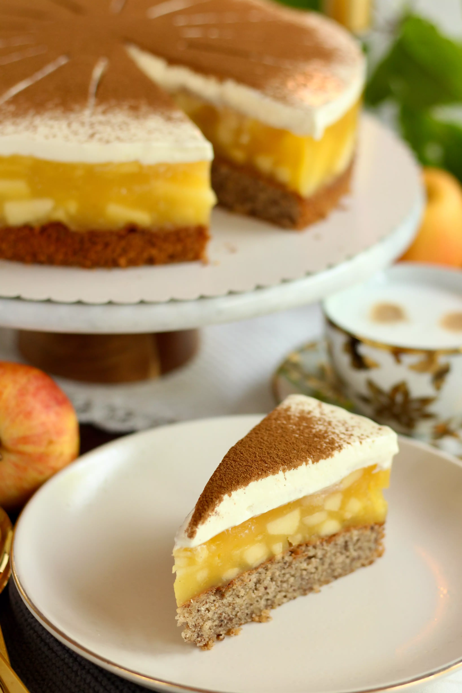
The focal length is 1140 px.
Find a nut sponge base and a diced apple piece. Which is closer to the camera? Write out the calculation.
Nut sponge base: at (278, 583), depth ≈ 53.4 cm
Diced apple piece: at (127, 215), depth ≈ 64.3 cm
Compare the depths: 53.4 < 64.3
Closer: nut sponge base
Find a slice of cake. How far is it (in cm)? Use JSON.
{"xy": [281, 517], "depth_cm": 53.2}
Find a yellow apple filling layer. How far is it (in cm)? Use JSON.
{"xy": [281, 531], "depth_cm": 53.6}
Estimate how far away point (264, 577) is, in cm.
53.2
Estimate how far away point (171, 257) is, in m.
0.652
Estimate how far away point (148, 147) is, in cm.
61.7
